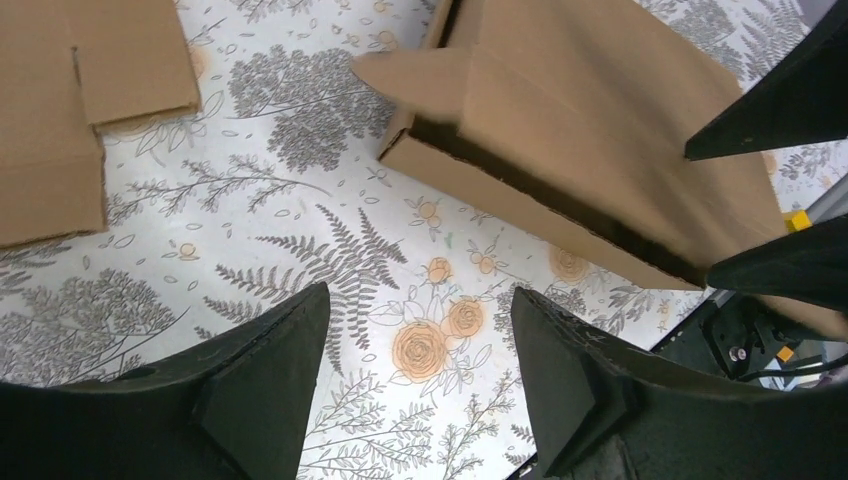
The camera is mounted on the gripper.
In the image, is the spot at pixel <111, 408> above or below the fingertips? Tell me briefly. In the image, the spot at pixel <111, 408> is below the fingertips.
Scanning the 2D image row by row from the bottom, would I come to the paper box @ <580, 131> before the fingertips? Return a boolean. False.
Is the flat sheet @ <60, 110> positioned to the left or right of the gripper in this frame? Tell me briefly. The flat sheet @ <60, 110> is positioned to the gripper's left.
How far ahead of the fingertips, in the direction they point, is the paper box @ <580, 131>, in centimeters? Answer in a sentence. Along where the gripper points, the separation between its tips and the paper box @ <580, 131> is 10 cm.
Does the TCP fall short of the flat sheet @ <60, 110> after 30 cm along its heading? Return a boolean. false
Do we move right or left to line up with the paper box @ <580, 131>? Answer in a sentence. Relative to my fingers, the paper box @ <580, 131> is on my right.
